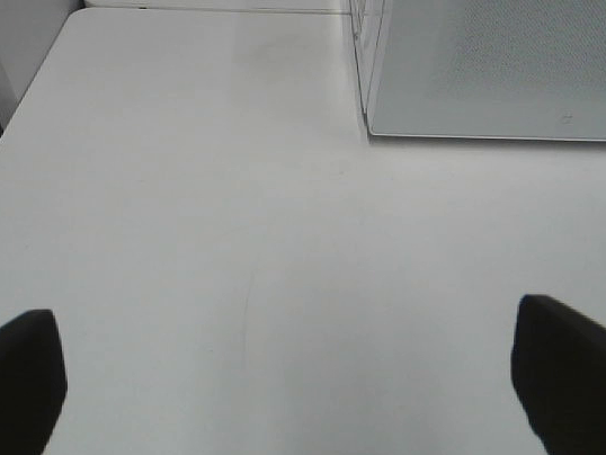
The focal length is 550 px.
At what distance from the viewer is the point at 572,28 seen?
0.439 metres

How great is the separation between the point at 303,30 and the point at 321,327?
39.9 cm

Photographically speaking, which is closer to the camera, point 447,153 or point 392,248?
point 392,248

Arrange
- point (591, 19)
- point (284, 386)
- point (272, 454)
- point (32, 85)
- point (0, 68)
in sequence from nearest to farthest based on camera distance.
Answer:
1. point (272, 454)
2. point (284, 386)
3. point (591, 19)
4. point (0, 68)
5. point (32, 85)

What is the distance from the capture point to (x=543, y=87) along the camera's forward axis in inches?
18.98

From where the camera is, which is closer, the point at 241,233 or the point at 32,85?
the point at 241,233

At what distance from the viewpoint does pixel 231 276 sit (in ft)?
1.425

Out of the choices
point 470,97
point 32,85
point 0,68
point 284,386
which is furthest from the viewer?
point 32,85

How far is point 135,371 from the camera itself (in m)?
0.383

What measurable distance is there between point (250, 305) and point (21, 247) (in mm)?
193

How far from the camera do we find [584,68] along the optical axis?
0.468 meters

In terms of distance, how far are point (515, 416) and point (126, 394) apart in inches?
9.99

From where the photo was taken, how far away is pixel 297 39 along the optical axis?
64.8 cm

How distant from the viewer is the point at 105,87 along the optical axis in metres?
0.578

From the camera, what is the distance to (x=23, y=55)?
562 mm

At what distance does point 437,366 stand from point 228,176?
0.240 m

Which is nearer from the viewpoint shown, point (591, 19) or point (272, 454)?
point (272, 454)

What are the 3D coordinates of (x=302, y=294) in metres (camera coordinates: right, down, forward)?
(-0.001, 0.051, 0.427)

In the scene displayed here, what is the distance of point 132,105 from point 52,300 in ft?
0.763

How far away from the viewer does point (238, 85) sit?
1.934ft

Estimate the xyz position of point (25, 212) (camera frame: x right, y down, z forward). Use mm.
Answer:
(-235, -13, 467)

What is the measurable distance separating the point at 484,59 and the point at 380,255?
183 mm

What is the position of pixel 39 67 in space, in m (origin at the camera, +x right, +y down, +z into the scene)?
(-0.290, -0.177, 0.599)
